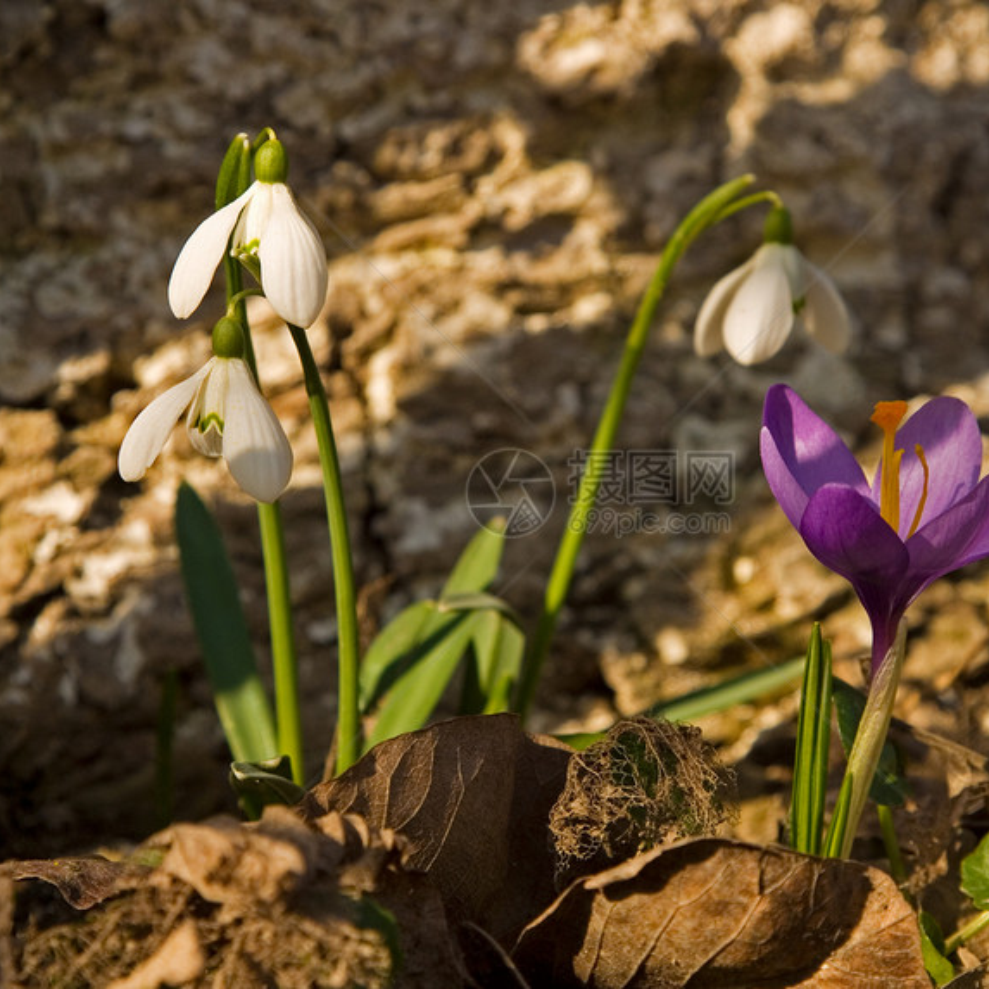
Q: Give the depth of the dry plant debris @ 637,794 relative to the camera.
Options: 9.5 inches | 3.1 inches | 5.4 inches | 1.7 inches
A: 9.5 inches
Q: How far off is the green flower stem @ 608,434 from the green leaf blade @ 221,630?
Options: 3.2 inches | 14.4 inches | 6.8 inches
A: 3.2 inches
Q: Does the green flower stem @ 608,434 fall at a range of less than 23 inches from the camera?
Options: No | Yes
A: Yes
Q: The dried brown leaf @ 463,812: less than 5 inches from camera?
Options: Yes | No
A: No
